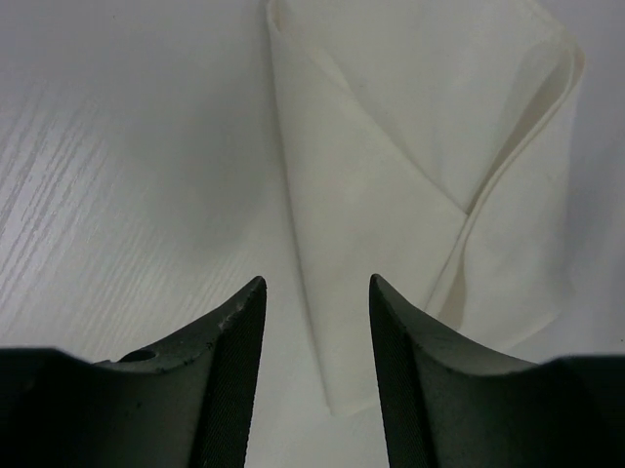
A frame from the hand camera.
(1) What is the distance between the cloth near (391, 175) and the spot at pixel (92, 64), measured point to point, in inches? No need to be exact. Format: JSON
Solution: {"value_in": 7}
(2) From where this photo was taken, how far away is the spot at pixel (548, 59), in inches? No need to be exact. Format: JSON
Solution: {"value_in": 11}
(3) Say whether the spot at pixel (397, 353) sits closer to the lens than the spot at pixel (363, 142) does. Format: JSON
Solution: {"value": true}
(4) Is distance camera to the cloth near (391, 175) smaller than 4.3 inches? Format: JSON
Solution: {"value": false}
